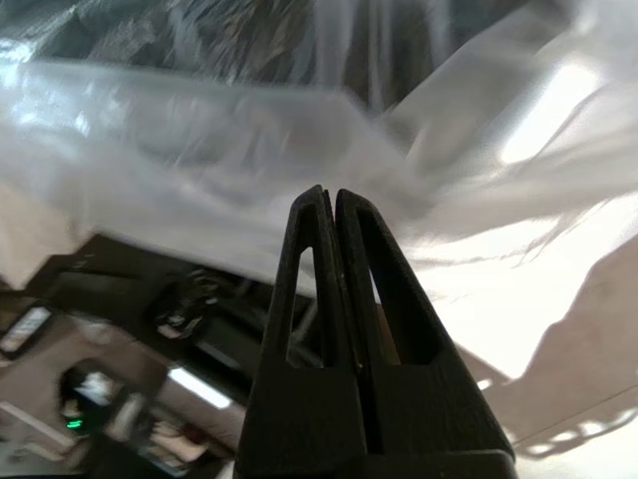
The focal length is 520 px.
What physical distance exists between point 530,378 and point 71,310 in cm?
51.2

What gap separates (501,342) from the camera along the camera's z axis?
603 millimetres

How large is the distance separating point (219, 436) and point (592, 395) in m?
0.43

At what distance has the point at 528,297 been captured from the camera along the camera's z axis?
0.55 metres

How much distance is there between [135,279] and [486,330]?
38.9 centimetres

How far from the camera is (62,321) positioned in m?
0.45

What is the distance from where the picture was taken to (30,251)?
36.64 inches

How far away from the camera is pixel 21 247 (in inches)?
36.52

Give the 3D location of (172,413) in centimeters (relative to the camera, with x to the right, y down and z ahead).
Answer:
(-13.3, 15.7, 46.4)

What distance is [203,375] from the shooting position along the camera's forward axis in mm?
421

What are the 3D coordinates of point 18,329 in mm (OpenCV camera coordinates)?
(-255, 76, 427)

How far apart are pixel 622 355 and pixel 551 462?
241mm

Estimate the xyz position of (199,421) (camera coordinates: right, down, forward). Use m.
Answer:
(-0.107, 0.161, 0.456)

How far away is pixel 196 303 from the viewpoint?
1.448 ft

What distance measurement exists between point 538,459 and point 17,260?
3.071ft

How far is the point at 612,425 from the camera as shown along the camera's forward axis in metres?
0.62

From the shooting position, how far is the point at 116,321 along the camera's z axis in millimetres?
433
